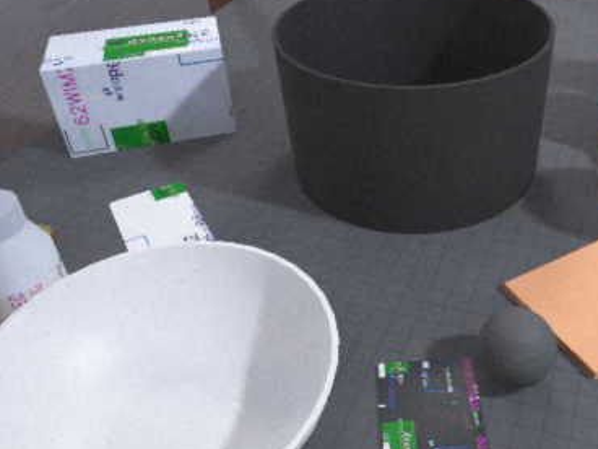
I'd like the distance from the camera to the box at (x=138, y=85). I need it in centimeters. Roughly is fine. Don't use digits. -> fifty-seven centimetres
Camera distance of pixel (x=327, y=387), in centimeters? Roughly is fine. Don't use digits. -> thirty-one centimetres
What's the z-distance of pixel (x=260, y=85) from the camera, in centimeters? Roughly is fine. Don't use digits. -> sixty-seven centimetres
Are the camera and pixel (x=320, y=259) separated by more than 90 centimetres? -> no
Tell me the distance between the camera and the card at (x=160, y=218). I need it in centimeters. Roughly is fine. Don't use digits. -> fifty-two centimetres
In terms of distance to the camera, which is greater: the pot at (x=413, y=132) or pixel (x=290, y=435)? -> the pot at (x=413, y=132)
